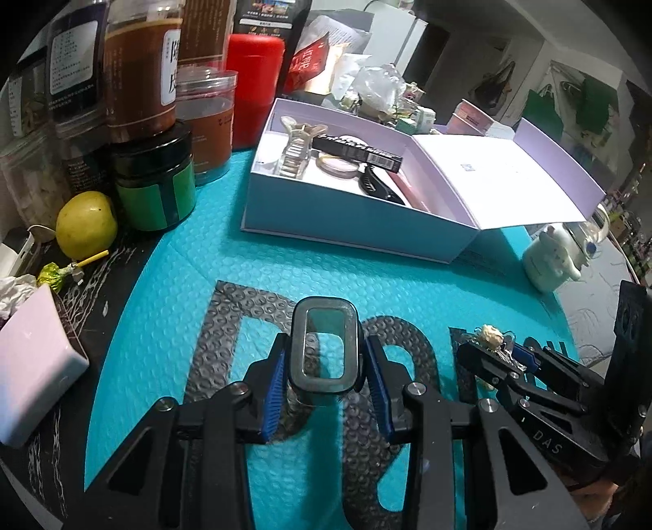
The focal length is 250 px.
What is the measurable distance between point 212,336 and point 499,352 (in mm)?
197

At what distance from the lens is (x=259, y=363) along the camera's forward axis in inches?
3.76

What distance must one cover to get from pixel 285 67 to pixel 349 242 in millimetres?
338

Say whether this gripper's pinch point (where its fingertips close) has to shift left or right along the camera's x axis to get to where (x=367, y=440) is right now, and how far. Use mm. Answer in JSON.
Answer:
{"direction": "right", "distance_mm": 28}

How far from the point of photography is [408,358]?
0.177 metres

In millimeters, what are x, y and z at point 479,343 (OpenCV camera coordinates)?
(111, 48, 149)

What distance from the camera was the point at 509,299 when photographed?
26.9 centimetres

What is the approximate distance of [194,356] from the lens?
0.132 metres

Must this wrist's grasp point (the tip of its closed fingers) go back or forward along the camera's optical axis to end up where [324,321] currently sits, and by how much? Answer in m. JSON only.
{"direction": "back", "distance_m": 0.020}

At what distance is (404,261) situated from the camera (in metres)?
0.241

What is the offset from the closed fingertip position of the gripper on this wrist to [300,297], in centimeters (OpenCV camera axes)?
(-1.7, -1.9, 5.1)

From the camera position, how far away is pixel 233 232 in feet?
0.654

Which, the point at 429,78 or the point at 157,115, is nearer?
the point at 157,115

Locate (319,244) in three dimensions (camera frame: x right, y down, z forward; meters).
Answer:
(-0.005, -0.028, 0.220)

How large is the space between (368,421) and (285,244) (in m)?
0.152

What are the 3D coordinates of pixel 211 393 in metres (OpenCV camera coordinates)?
(-0.065, 0.068, 0.122)

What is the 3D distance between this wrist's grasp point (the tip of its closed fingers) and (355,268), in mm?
98

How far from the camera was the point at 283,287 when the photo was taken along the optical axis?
0.183 meters

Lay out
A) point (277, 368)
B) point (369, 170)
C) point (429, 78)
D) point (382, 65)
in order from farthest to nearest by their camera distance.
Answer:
point (429, 78) → point (382, 65) → point (369, 170) → point (277, 368)

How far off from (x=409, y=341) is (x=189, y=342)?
160mm

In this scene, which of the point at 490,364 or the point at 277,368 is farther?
the point at 490,364

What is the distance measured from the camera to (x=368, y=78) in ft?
1.175

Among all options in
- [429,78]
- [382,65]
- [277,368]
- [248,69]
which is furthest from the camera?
[429,78]

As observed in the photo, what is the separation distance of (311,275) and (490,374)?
15.1 centimetres

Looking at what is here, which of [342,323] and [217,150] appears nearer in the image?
[342,323]

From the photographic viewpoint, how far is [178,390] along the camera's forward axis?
0.117 metres

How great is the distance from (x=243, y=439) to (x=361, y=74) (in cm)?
52.9
